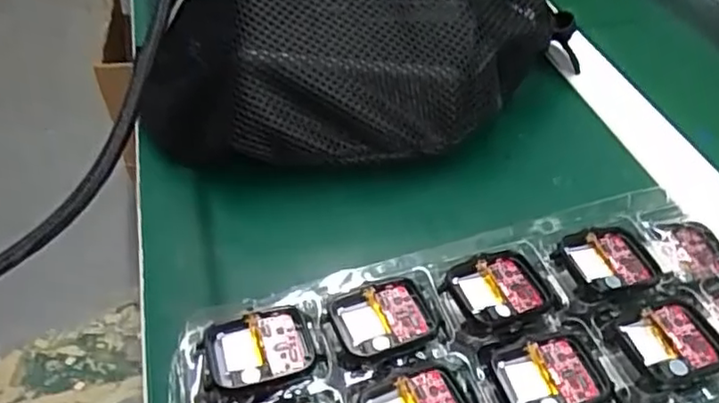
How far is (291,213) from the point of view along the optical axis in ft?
1.229

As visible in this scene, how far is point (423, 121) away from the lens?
37.3 centimetres

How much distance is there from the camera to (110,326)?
116.6 cm

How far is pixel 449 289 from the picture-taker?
29.4 cm

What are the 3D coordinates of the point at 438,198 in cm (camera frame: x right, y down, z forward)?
(4.8, -0.1, 38.5)

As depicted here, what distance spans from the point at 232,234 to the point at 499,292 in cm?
15.8

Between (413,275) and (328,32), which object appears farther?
(328,32)

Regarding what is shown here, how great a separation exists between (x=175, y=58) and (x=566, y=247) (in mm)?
253

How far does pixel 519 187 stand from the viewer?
15.16 inches

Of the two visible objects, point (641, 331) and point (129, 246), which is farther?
point (129, 246)

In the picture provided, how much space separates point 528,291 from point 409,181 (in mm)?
118

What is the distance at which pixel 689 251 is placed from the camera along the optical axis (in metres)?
0.317

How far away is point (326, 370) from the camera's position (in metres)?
0.269

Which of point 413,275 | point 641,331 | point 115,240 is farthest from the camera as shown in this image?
point 115,240

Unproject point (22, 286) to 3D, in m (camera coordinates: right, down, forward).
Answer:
(-0.588, 0.152, 1.160)

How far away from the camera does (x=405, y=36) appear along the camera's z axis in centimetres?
36.3

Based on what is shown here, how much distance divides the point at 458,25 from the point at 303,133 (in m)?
0.107

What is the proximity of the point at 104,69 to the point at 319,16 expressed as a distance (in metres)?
0.671

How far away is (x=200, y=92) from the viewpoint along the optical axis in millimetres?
381

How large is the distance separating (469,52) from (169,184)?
19.4 centimetres

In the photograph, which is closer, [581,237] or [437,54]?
[581,237]

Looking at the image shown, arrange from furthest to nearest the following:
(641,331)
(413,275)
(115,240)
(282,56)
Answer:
(115,240) → (282,56) → (413,275) → (641,331)

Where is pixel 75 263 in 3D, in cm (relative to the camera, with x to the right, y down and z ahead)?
(-50.3, 11.3, 117.6)
